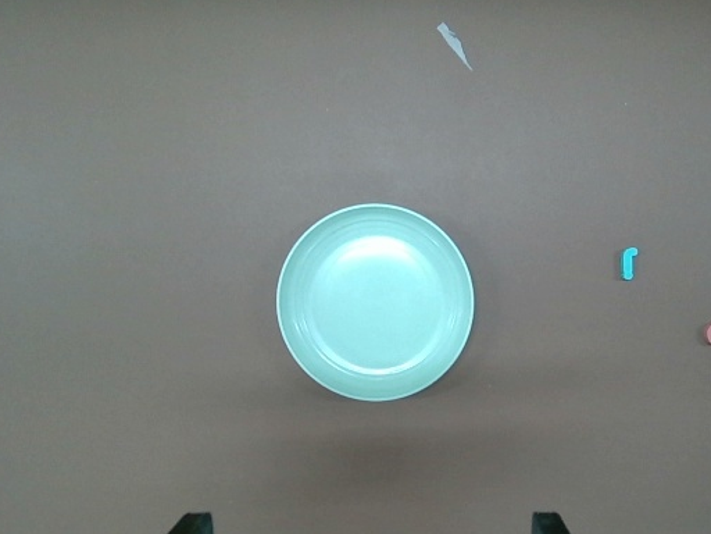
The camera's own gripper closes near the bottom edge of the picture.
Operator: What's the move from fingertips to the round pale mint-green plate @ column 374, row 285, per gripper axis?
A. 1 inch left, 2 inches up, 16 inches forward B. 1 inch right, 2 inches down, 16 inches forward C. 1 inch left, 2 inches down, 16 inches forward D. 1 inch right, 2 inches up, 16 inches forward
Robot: A. 1 inch left, 2 inches up, 16 inches forward
